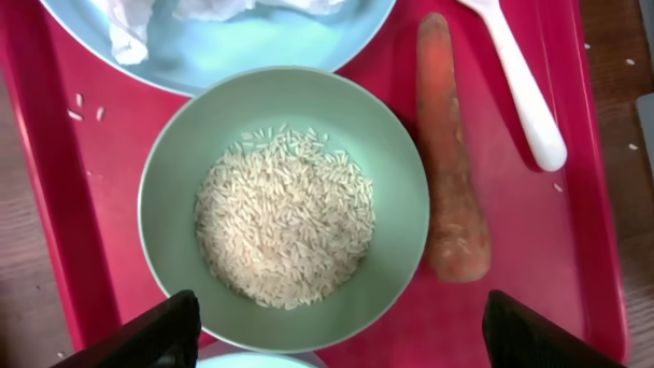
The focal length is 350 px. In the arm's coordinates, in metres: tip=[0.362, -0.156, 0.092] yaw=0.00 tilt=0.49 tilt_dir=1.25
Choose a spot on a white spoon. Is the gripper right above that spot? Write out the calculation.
White spoon: pixel (549, 140)
Where the gripper would land: (315, 253)
Gap right in the picture ≈ 0.141 m
Gap up in the picture ≈ 0.063 m
Picture right, in the arm's axes = (cos(yaw), sin(yaw)) = (cos(0.00), sin(0.00)) = (1.000, 0.000)
Picture up, in the arm's axes = (-sin(yaw), cos(yaw)) = (0.000, 1.000)
Move = gap right * picture right + gap up * picture up = 0.141 * (1.000, 0.000) + 0.063 * (0.000, 1.000) = (0.141, 0.063) m
New position = tip + move = (0.362, -0.156) + (0.141, 0.063) = (0.503, -0.093) m
Distance to move = sqrt(0.141^2 + 0.063^2) = 0.154 m
Lined up (within 0.02 m)? 0.154 >= 0.02, so no
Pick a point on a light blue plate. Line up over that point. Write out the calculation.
Light blue plate: pixel (273, 37)
Where the gripper would land: (315, 253)
Gap right in the picture ≈ -0.022 m
Gap up in the picture ≈ 0.112 m
Picture right, in the arm's axes = (cos(yaw), sin(yaw)) = (cos(0.00), sin(0.00)) = (1.000, 0.000)
Picture up, in the arm's axes = (-sin(yaw), cos(yaw)) = (0.000, 1.000)
Move = gap right * picture right + gap up * picture up = -0.022 * (1.000, 0.000) + 0.112 * (0.000, 1.000) = (-0.022, 0.112) m
New position = tip + move = (0.362, -0.156) + (-0.022, 0.112) = (0.340, -0.044) m
Distance to move = sqrt((-0.022)^2 + 0.112^2) = 0.114 m
Lined up before moving (within 0.02 m)? 0.114 >= 0.02, so no
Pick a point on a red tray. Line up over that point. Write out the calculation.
Red tray: pixel (555, 266)
Where the gripper would land: (315, 253)
Gap right in the picture ≈ 0.157 m
Gap up in the picture ≈ -0.017 m
Picture right, in the arm's axes = (cos(yaw), sin(yaw)) = (cos(0.00), sin(0.00)) = (1.000, 0.000)
Picture up, in the arm's axes = (-sin(yaw), cos(yaw)) = (0.000, 1.000)
Move = gap right * picture right + gap up * picture up = 0.157 * (1.000, 0.000) + (-0.017) * (0.000, 1.000) = (0.157, -0.017) m
New position = tip + move = (0.362, -0.156) + (0.157, -0.017) = (0.519, -0.173) m
Distance to move = sqrt(0.157^2 + (-0.017)^2) = 0.158 m
Lined up before moving (within 0.02 m)? 0.158 >= 0.02, so no
